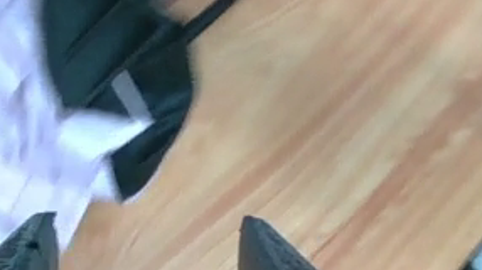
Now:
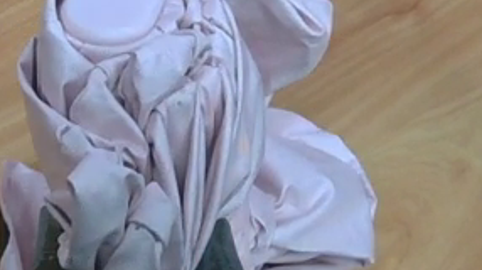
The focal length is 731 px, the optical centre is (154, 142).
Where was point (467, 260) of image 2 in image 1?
[266, 134]
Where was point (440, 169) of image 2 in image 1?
[251, 70]
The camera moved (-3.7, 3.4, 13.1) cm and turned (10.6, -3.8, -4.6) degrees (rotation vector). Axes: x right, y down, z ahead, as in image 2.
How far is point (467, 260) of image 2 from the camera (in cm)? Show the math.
Same point in image 1: (266, 134)
Lens distortion: small
Without the rotation = (266, 134) rotated by (-10.6, 3.8, 4.6) degrees = (313, 283)
Disparity in x = 313 - 467 = -154 px
Pixels from centre = 313 - 154 = 159 px
Depth = (focal length * move right - pixels from centre * move ahead) / disparity = (731 * (-3.7) - 159 * 13.1) / (-154) = (-2704.7 - 2082.9) / (-154) = -4787.6 / (-154) = 31.1 cm
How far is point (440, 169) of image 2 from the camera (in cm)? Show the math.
Same point in image 1: (251, 70)
Lens distortion: small
Without the rotation = (251, 70) rotated by (-10.6, 3.8, 4.6) degrees = (301, 216)
Disparity in x = 301 - 440 = -139 px
Pixels from centre = 301 - 154 = 147 px
Depth = (focal length * move right - pixels from centre * move ahead) / disparity = (731 * (-3.7) - 147 * 13.1) / (-139) = (-2704.7 - 1925.7) / (-139) = -4630.4 / (-139) = 33.3 cm
